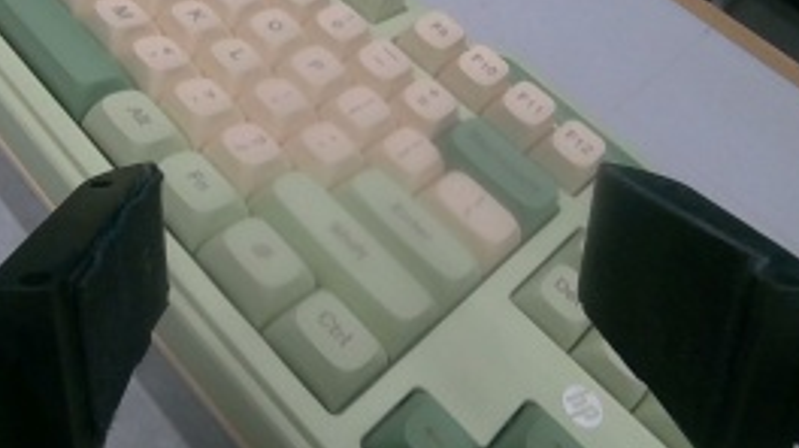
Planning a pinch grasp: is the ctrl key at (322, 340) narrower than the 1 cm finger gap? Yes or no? No.
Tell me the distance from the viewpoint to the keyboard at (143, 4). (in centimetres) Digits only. 19.5
